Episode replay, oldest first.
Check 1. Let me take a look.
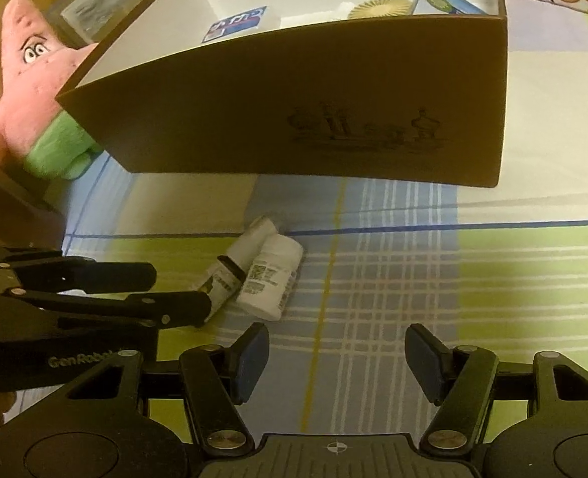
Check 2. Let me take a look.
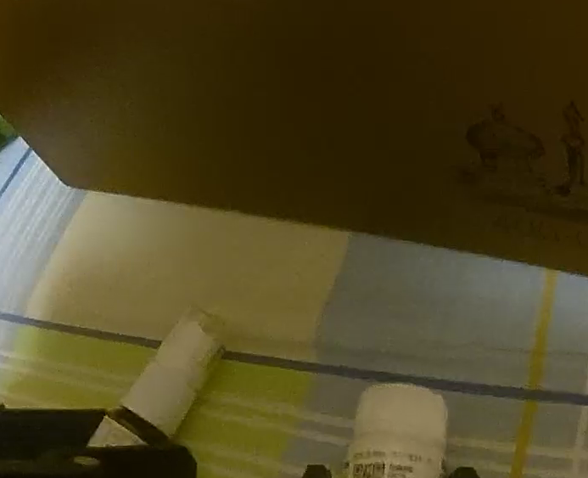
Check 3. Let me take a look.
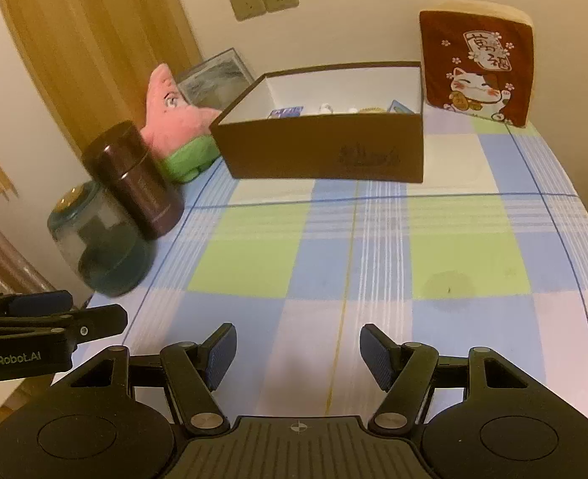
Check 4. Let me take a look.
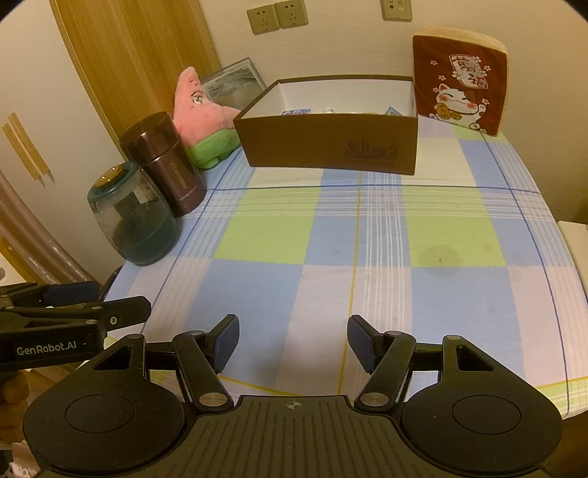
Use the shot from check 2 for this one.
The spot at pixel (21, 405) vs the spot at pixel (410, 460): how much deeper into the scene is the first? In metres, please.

0.10 m

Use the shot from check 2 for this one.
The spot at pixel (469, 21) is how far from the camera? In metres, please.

0.12 m

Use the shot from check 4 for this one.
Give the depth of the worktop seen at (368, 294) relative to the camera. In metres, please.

0.33 m

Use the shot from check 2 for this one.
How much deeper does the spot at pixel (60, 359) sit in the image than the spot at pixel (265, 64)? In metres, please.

0.08 m

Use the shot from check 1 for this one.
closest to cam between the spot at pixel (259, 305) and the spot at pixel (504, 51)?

the spot at pixel (504, 51)

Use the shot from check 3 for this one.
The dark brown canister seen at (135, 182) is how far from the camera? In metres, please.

0.44 m

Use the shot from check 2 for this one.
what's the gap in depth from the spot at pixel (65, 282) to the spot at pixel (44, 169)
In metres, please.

0.06 m

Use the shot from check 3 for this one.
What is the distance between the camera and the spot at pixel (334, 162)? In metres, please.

0.47 m

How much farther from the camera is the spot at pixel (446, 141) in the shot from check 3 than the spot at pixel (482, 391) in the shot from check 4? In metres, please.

0.45 m

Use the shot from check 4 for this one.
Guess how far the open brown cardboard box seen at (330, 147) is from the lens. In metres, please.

0.46 m

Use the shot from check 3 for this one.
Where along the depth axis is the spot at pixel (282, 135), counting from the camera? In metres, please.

0.46 m

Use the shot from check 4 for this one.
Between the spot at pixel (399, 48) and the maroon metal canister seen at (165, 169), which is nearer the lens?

the maroon metal canister seen at (165, 169)

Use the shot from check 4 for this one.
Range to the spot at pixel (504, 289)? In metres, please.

0.28 m

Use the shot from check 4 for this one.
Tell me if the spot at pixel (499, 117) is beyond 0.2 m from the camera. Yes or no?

yes

